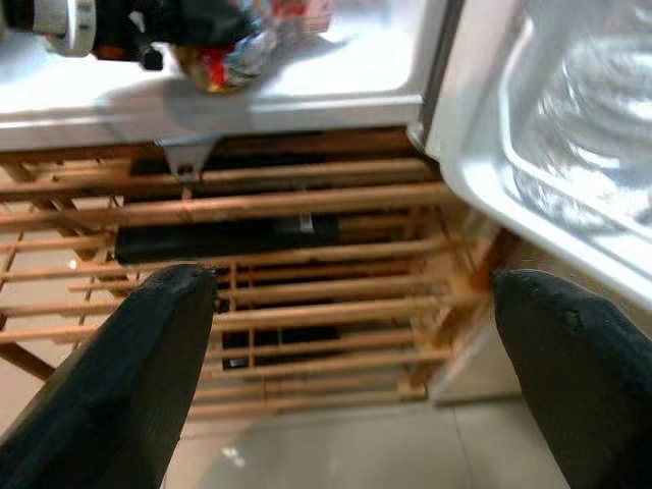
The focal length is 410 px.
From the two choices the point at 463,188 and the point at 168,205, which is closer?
the point at 463,188

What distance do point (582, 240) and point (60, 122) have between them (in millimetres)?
345

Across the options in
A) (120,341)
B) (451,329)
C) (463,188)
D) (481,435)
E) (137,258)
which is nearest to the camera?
(120,341)

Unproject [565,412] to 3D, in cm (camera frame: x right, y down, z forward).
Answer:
(4.4, 3.2, 7.5)

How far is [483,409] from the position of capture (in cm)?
83.8

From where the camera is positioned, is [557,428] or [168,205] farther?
[168,205]

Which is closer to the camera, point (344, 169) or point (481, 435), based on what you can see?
point (344, 169)

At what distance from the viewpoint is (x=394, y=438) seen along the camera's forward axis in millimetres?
821

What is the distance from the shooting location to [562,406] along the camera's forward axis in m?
0.07

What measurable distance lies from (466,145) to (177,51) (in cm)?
20.3

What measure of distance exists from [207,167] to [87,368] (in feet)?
0.93

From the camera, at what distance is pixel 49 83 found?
12.24 inches

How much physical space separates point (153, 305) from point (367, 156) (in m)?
0.30

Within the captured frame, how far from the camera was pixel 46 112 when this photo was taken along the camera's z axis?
0.978 feet

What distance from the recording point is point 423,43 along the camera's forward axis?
0.29m

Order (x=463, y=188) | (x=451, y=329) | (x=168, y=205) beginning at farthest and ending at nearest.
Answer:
(x=451, y=329), (x=168, y=205), (x=463, y=188)

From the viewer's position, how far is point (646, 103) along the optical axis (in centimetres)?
14.7

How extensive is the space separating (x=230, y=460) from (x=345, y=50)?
0.78 meters

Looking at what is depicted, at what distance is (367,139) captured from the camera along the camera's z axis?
34.2cm

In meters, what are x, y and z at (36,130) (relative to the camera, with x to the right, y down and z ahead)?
(-0.214, -0.080, 0.305)

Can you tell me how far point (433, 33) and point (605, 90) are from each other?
0.516ft

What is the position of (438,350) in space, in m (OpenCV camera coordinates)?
(0.178, 0.175, 0.646)

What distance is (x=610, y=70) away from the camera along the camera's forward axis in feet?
0.49
